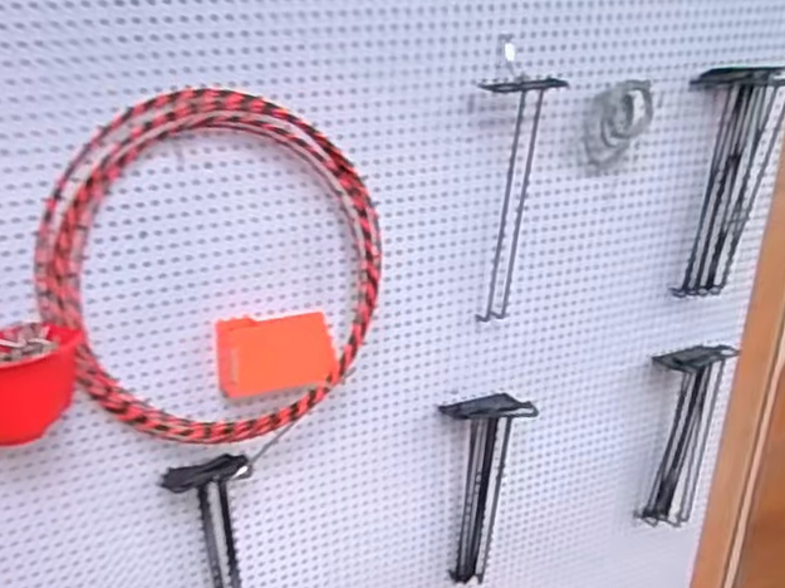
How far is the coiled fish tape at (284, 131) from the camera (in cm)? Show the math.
Endpoints: (208, 87), (208, 446)
Actual size ≈ 39.5 cm
Size in the image = 446 - 87 = 359 px
Focal length ≈ 820 px
Depth = focal length × actual size / size in the image = 820 × 39.5 / 359 = 90.2 cm
